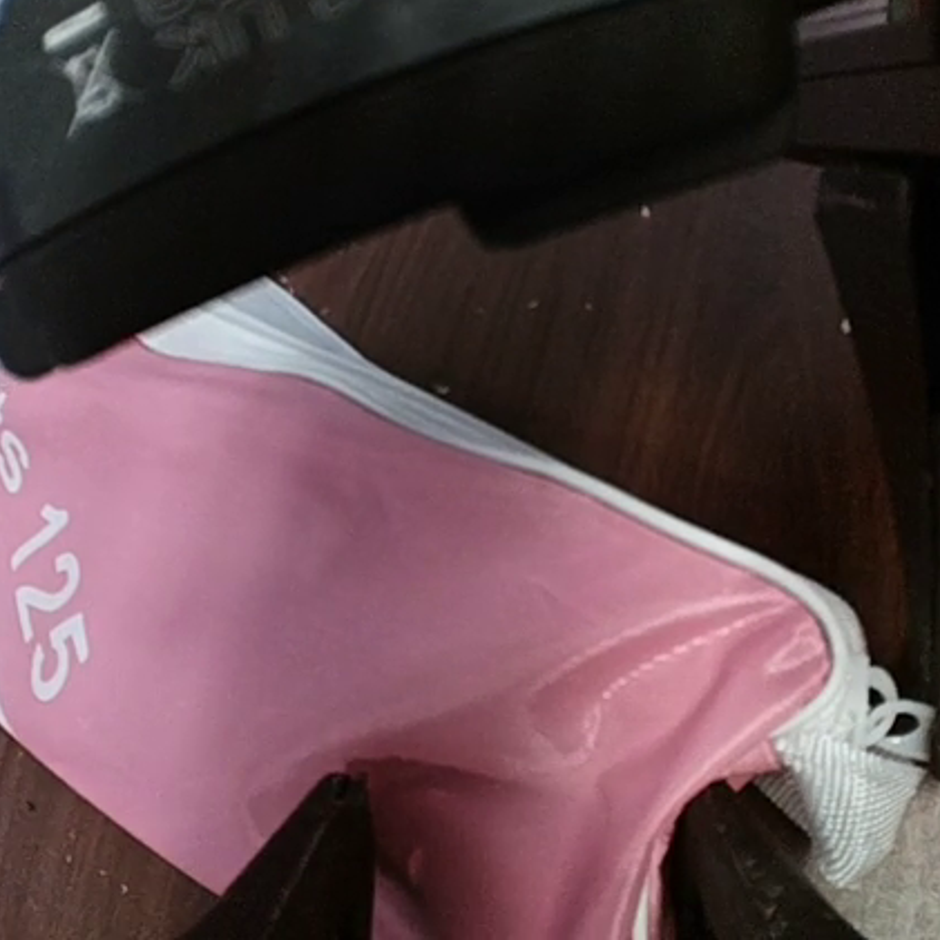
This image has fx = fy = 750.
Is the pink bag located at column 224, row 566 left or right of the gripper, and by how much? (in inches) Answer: Estimate: 2.3 inches to the left.
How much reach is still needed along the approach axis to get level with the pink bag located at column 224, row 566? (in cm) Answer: 5.0 centimeters ahead.
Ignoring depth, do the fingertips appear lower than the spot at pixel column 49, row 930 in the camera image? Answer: No.
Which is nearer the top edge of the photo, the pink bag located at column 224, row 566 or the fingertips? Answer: The pink bag located at column 224, row 566 is nearer the top of the photo than the fingertips.
